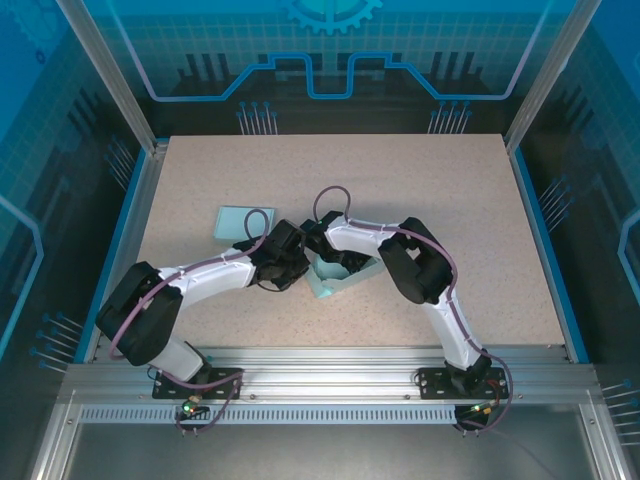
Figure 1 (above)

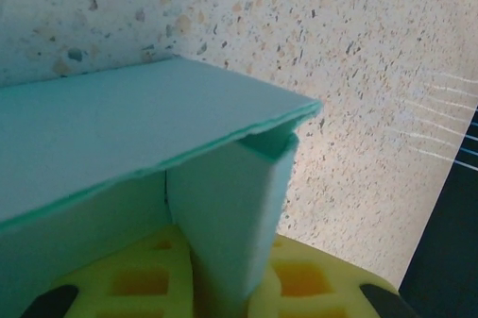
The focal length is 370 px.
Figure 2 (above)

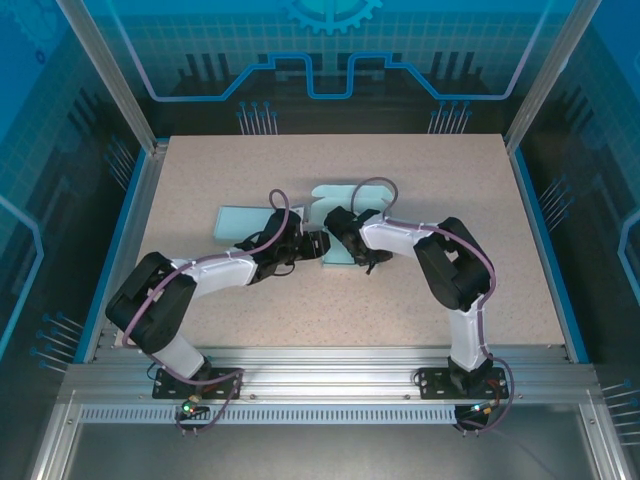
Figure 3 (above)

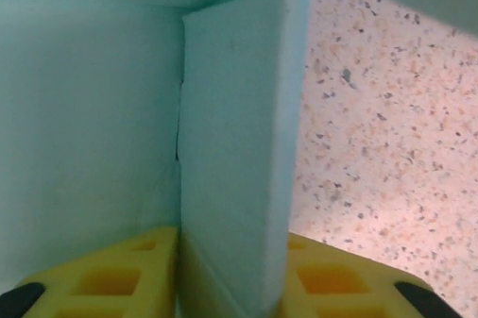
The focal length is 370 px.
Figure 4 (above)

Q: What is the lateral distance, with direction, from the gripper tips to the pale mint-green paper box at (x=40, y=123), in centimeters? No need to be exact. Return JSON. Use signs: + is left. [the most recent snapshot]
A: {"left_cm": 4}
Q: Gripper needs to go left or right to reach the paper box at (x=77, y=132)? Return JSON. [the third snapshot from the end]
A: {"result": "left"}
